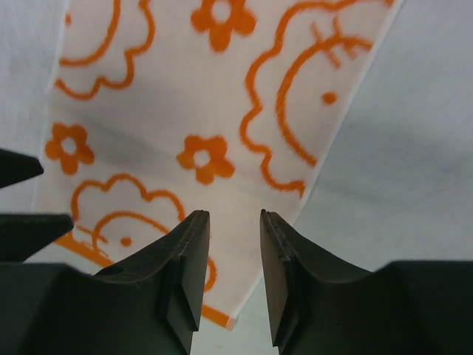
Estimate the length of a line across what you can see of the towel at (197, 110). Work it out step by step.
True span ≈ 24.5 cm
Opposite edges: (58, 44), (319, 168)
Span in pixels = √((319 − 58)² + (168 − 44)²) = 289 px
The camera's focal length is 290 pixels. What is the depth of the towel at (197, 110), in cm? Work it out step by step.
Depth = focal length × true span / span in pixels = 290 × 24.5 / 289 = 24.6 cm
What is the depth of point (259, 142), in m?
0.23
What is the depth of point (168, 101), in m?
0.24
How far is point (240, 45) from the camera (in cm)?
21.9
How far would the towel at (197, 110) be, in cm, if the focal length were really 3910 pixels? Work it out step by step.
Depth = focal length × true span / span in pixels = 3910 × 24.5 / 289 = 331.5 cm
